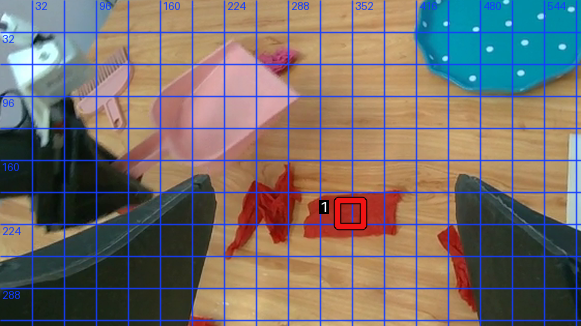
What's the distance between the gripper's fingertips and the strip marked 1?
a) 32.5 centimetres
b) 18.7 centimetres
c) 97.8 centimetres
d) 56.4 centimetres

a) 32.5 centimetres

